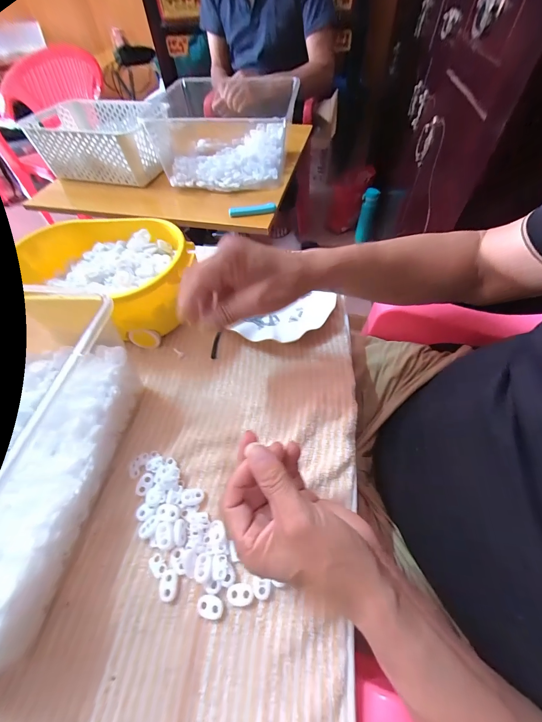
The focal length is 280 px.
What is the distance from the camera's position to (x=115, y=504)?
0.30 meters

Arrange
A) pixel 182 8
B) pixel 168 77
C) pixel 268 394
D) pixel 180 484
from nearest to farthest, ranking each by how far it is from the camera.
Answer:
pixel 180 484, pixel 268 394, pixel 182 8, pixel 168 77

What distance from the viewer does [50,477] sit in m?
0.26

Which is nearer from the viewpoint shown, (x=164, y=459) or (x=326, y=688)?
(x=326, y=688)

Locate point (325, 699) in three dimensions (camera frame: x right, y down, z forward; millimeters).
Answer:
(40, 249, 208)

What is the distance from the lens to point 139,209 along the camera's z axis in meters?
0.62

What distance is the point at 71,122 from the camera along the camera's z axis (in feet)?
2.36

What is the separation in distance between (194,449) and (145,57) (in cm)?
209.5

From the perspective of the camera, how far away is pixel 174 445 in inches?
12.73

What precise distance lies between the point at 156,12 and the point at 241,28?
472 millimetres

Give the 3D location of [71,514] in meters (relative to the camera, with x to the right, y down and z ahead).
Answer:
(-0.173, 0.134, 0.246)

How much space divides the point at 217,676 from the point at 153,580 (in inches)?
3.45

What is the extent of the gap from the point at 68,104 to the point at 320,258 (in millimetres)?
889

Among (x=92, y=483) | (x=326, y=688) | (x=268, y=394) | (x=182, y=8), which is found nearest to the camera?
(x=326, y=688)

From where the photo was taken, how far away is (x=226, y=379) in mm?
371

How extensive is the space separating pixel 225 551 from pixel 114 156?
79.6cm

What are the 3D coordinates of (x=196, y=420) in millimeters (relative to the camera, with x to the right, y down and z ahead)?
(-88, 71, 335)

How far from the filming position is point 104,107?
729mm

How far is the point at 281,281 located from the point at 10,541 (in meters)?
0.32

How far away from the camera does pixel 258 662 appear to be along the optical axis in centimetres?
22.3

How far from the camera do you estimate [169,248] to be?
16.18 inches

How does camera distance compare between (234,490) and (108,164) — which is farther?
(108,164)

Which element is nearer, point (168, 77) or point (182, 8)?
point (182, 8)
